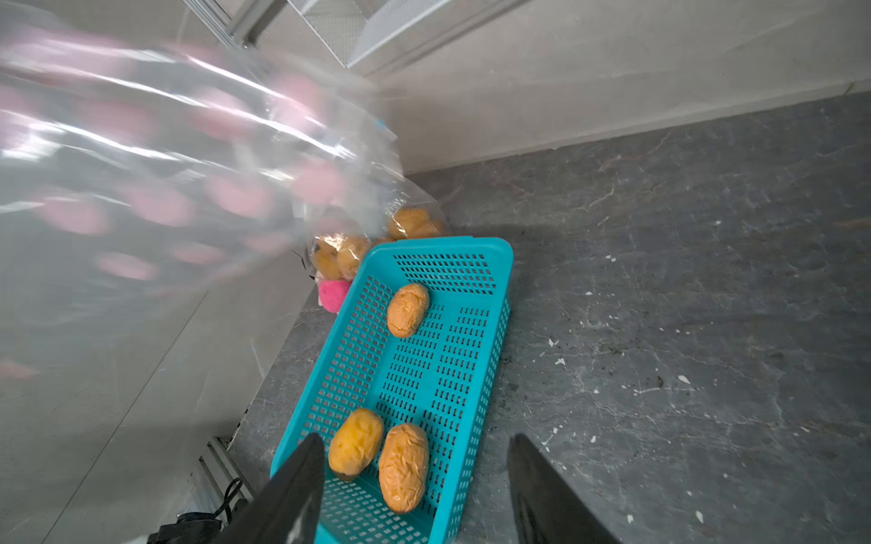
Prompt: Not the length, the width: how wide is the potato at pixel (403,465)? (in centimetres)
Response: ~5.9 cm.

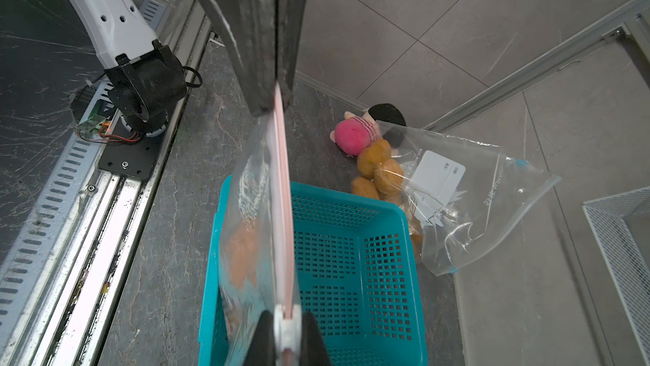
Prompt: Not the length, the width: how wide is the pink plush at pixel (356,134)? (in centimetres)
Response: ~8.6 cm.

